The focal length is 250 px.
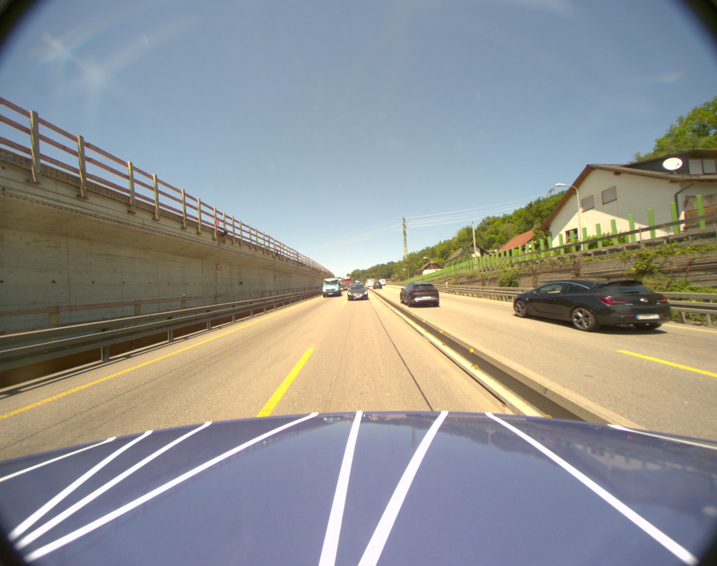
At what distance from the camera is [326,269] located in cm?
6438

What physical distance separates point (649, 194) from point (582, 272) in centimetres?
1663

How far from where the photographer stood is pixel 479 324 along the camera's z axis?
9.48m

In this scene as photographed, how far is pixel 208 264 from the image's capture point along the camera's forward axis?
607 inches

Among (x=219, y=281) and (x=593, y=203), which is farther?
(x=593, y=203)

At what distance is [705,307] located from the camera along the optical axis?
16.1ft

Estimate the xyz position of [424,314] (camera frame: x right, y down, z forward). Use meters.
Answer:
(3.18, 1.43, 12.44)

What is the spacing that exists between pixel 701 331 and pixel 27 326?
16.0 metres

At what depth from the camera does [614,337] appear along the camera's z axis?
21.8ft

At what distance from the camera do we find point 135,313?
877 centimetres

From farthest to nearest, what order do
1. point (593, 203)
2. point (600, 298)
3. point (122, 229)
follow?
point (593, 203), point (122, 229), point (600, 298)

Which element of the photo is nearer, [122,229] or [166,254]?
[122,229]

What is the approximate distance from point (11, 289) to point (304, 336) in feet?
25.6

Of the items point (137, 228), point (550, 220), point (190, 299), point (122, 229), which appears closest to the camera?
point (122, 229)

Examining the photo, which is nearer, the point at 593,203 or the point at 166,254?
the point at 166,254

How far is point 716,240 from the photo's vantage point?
8381mm

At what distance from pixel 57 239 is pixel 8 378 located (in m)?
6.06

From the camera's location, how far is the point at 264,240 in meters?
21.7

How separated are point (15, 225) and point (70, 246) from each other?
1.62 meters

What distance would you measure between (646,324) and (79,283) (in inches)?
621

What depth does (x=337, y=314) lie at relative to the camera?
13842 millimetres

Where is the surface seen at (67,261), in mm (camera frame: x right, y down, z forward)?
(-9355, -769, 8056)

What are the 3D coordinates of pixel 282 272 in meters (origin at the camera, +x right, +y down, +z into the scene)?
(-9.32, -1.63, 30.08)
